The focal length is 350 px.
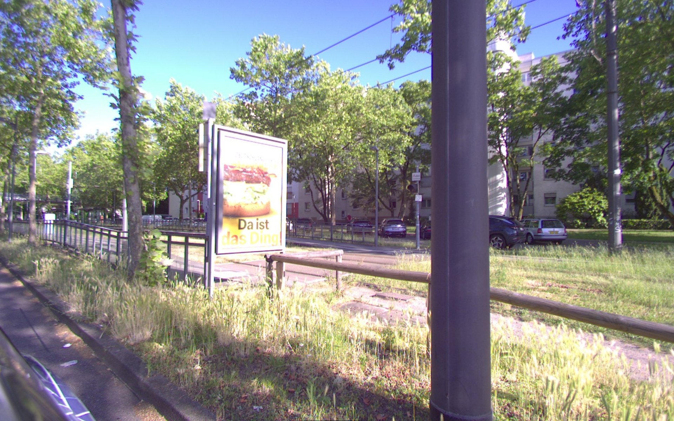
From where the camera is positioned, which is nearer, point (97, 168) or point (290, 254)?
point (290, 254)

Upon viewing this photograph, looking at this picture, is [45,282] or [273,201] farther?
[45,282]

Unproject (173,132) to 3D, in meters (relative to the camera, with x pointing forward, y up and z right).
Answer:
(31.54, 6.71, -14.28)

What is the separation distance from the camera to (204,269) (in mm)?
9004

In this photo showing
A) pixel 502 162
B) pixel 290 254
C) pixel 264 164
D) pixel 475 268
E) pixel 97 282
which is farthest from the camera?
pixel 502 162

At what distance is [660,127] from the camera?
1931 centimetres

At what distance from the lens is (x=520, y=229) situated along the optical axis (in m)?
15.9

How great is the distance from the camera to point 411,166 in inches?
1615

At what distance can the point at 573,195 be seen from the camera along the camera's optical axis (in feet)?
109

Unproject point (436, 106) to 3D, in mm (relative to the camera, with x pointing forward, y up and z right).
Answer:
(2089, 597, 625)

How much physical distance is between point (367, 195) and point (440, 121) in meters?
43.6

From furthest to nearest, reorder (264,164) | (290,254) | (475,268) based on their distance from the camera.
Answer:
(475,268) > (264,164) > (290,254)

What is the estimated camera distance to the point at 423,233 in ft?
81.3

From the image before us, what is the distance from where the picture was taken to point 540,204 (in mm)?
38370

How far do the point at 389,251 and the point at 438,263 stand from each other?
439cm

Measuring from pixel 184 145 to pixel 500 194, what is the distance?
32468 millimetres

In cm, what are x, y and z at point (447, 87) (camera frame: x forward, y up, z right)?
(201, 68, 66)

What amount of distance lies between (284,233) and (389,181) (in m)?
41.3

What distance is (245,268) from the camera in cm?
952

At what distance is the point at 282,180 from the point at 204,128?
9.50 feet

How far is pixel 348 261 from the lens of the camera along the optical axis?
454 inches

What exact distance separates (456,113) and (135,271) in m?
7.66
